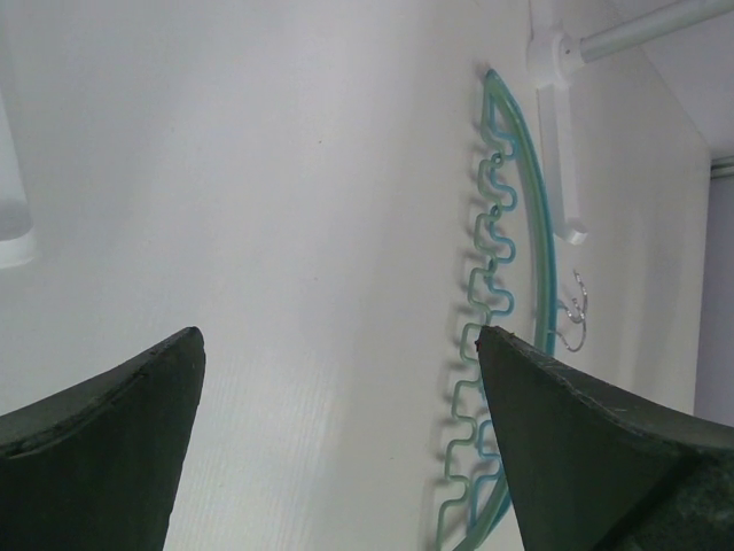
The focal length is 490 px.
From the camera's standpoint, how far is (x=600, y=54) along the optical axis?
1.570 ft

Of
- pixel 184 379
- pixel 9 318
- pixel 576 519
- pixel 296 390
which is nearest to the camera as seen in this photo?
pixel 576 519

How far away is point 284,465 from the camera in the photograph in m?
0.30

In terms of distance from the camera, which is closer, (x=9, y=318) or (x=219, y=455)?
(x=9, y=318)

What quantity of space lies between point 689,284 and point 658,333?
152mm

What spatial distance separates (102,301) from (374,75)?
244 millimetres

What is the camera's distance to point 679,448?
0.205ft

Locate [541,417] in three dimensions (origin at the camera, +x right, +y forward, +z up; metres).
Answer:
(0.036, 0.104, -0.030)

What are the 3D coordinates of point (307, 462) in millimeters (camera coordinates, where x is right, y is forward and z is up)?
(-38, 316, -120)

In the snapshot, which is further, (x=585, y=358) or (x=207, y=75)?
(x=585, y=358)

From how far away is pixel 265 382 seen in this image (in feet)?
0.97

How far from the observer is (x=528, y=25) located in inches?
19.80

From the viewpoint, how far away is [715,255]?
2.889 feet

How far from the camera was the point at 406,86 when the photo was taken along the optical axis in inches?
15.16

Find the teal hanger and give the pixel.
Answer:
[543, 231]

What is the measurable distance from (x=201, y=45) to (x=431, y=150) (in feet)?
0.64

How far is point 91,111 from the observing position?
9.36 inches

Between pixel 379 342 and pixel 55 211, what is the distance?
0.719 ft
